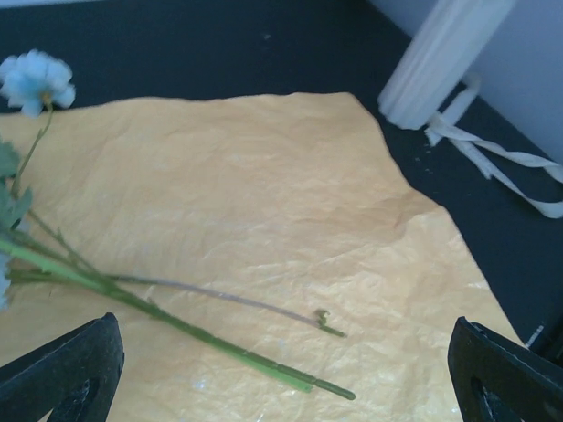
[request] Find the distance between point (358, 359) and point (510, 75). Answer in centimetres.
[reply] 61.3 cm.
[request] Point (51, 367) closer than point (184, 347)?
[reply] Yep.
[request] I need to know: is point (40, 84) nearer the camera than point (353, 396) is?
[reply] Nope.
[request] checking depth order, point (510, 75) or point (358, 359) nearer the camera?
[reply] Point (358, 359).
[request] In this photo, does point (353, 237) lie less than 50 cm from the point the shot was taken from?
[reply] Yep.
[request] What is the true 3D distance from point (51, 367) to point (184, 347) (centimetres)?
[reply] 24.3 cm.
